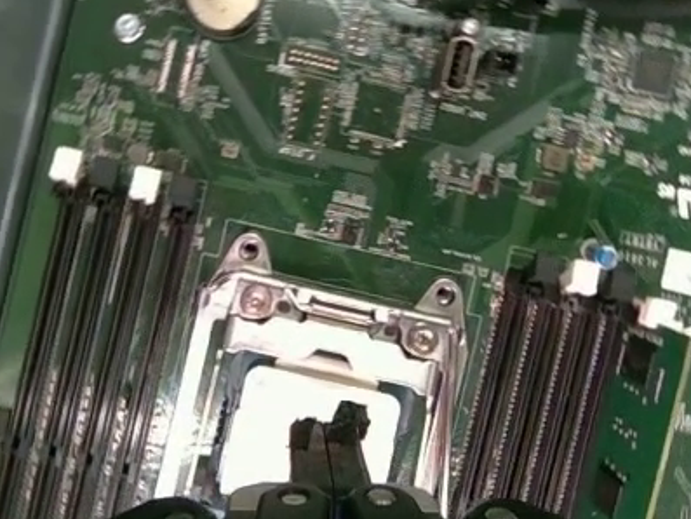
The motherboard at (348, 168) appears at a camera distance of nineteen centimetres.
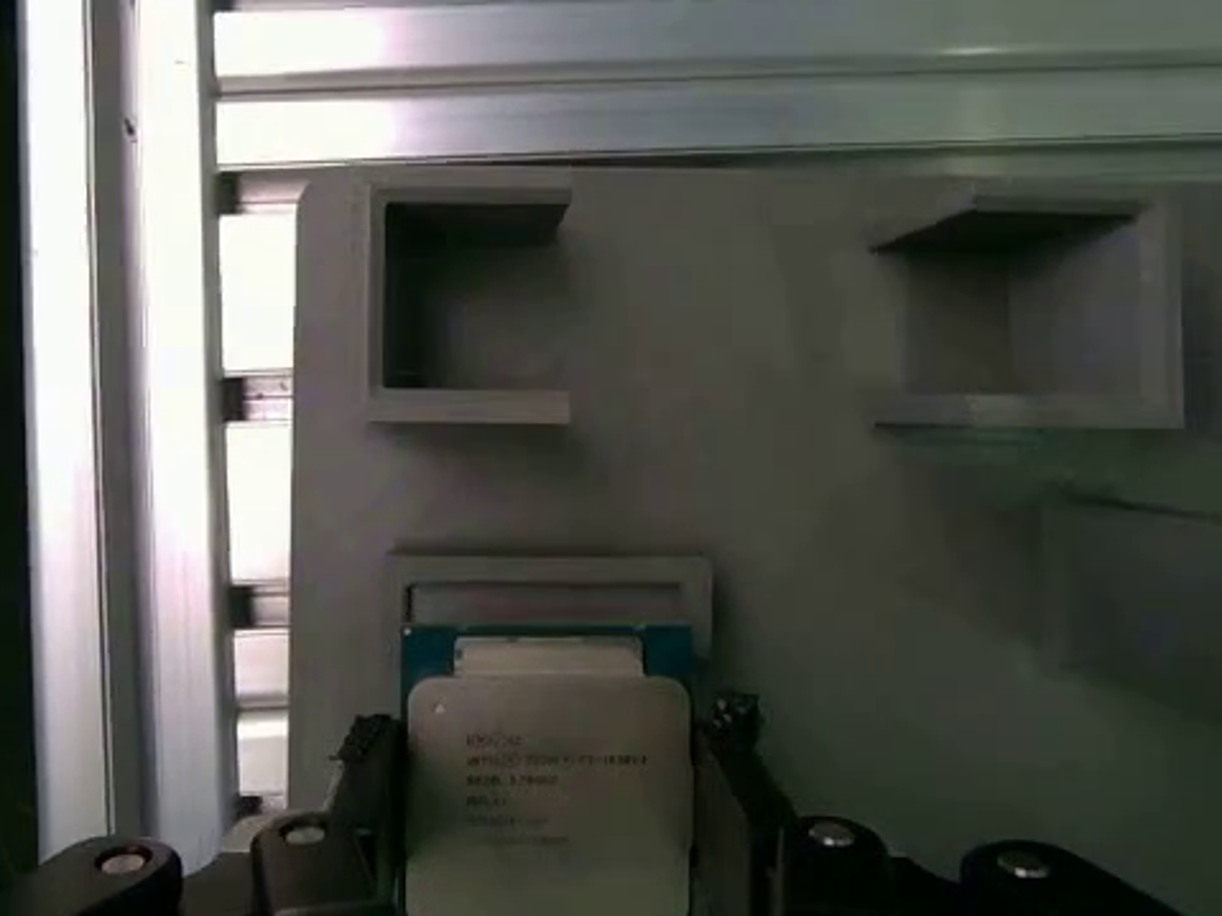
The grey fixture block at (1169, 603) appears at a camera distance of sixteen centimetres.
